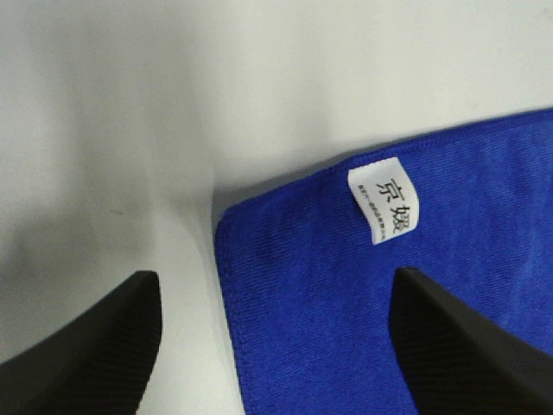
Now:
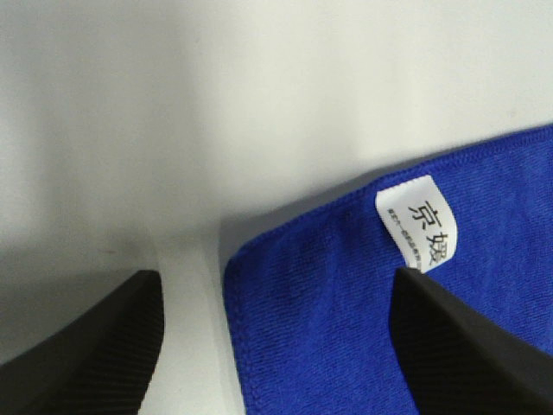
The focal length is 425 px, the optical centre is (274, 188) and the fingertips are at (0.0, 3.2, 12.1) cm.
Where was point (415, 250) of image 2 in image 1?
[379, 219]
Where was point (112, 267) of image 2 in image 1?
[121, 225]
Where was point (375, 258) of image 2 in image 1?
[348, 227]
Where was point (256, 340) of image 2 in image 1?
[242, 292]
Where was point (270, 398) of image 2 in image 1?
[254, 343]
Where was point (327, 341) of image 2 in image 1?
[306, 297]
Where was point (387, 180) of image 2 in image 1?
[357, 160]
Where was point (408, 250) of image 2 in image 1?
[373, 219]
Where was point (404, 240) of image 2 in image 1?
[371, 211]
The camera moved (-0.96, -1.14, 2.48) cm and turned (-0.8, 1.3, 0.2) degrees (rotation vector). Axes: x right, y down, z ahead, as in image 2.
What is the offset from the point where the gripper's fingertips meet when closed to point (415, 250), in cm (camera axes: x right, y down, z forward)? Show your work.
In image 1: (379, 219)
Lens distortion: small
Without the rotation = (379, 219) rotated by (0.8, -1.3, -0.2) degrees = (369, 213)
Shift in x = 369 - 415 = -46 px
Pixels from centre = 369 - 274 = 95 px
Depth = (focal length × move right - pixels from centre × move ahead) / shift = (425 × (-0.96) - 95 × 2.48) / (-46) = (-408 - 235.6) / (-46) = -643.6 / (-46) = 14.0 cm
Right of the camera = (x - centre x) × depth / focal length = (415 - 274) × 14.0 / 425 = 4.6 cm
Down from the camera = (y - centre y) × depth / focal length = (250 - 188) × 14.0 / 425 = 2.0 cm
Offset = (right, down, depth) - fingertips = (4.6, 2.0, 14.0) - (0.0, 3.2, 12.1) = (4.6, -1.2, 1.9) cm
If I closed now, would that point be between the fingertips? no
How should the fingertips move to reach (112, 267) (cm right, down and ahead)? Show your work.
In image 1: (121, 225)
Lens distortion: small
Without the rotation = (121, 225) rotated by (0.8, -1.3, -0.2) degrees = (110, 220)
Shift in y = 220 - 267 = -47 px
Pixels from centre = 220 - 188 = 32 px
Depth = (focal length × move down - pixels from centre × move ahead) / shift = (425 × (-1.14) - 32 × 2.48) / (-47) = (-484.5 - 79.36) / (-47) = -563.86 / (-47) = 12.0 cm
Right of the camera = (x - centre x) × depth / focal length = (112 - 274) × 12.0 / 425 = -4.6 cm
Down from the camera = (y - centre y) × depth / focal length = (267 - 188) × 12.0 / 425 = 2.2 cm
Offset = (right, down, depth) - fingertips = (-4.6, 2.2, 12.0) - (0.0, 3.2, 12.1) = (-4.6, -1.0, -0.1) cm
If I closed now, would that point be between the fingertips? maybe
